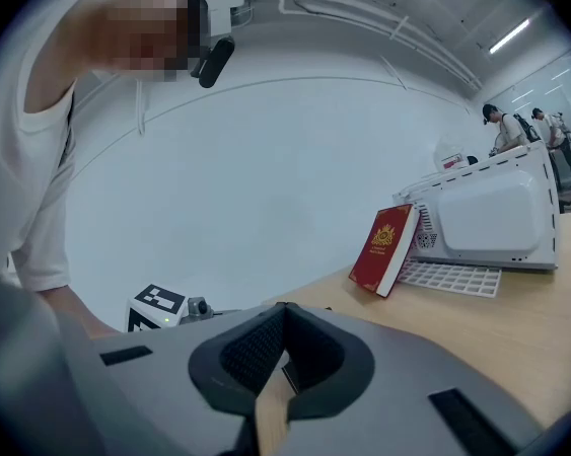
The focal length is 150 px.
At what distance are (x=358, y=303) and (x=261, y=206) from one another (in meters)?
0.66

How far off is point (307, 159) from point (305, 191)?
207 millimetres

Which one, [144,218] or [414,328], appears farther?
[144,218]

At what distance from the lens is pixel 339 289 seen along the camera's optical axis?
52.9cm

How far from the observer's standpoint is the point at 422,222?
1.226 ft

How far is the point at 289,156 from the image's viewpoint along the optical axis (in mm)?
874

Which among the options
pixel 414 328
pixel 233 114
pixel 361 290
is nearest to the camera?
pixel 414 328

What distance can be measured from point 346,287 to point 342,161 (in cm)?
77.7

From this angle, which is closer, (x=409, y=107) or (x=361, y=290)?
(x=361, y=290)

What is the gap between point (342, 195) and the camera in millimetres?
900

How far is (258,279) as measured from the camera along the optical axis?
80.6 cm

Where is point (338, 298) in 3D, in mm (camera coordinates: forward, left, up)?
(471, -176, -236)

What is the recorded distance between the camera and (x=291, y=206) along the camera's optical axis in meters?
0.85

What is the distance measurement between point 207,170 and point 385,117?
1.49m

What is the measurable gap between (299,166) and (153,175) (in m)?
0.93

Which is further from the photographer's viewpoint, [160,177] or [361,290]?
[160,177]

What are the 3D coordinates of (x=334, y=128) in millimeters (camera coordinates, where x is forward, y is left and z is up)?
(932, -340, 699)

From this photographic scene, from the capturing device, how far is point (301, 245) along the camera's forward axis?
2.780 ft

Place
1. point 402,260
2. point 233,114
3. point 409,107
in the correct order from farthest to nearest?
point 409,107, point 233,114, point 402,260

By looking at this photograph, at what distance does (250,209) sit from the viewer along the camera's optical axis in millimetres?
824

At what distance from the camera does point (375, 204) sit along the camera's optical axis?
92.9cm

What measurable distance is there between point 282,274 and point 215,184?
2.065 feet

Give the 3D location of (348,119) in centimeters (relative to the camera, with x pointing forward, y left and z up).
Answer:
(95.6, -47.1, 81.8)
